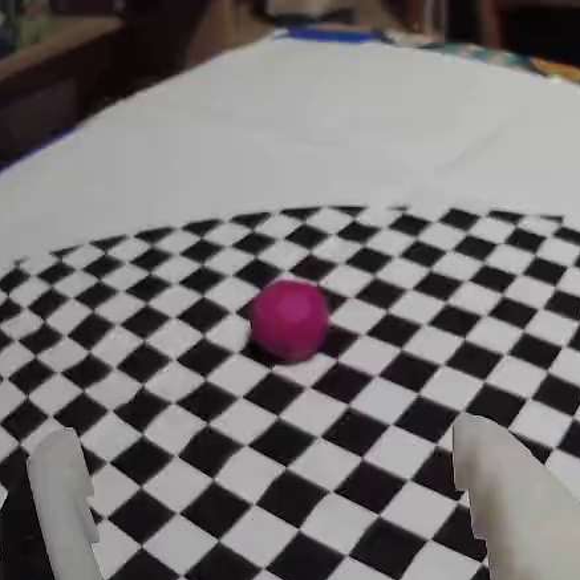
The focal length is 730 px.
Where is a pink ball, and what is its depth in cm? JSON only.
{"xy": [290, 312], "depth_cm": 29.5}
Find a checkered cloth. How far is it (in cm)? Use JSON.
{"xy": [272, 498], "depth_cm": 25.4}
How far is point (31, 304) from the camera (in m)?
0.34
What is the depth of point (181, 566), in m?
0.23
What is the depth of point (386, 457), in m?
0.27
